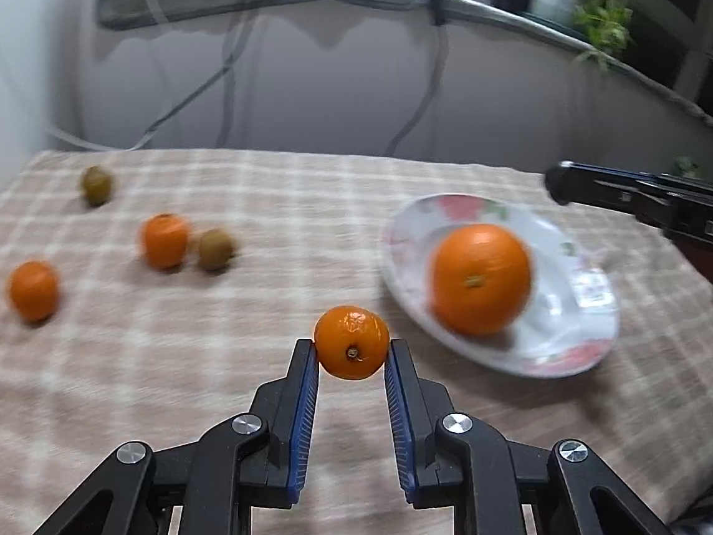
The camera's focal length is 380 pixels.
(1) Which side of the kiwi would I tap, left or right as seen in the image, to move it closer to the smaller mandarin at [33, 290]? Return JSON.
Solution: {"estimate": "right"}
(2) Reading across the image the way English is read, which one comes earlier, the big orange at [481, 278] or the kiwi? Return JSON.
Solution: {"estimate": "the kiwi"}
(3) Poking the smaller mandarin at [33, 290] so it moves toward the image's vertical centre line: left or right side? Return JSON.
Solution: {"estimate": "left"}
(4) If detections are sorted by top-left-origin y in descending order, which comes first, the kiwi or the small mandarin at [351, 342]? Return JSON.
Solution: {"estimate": "the small mandarin"}
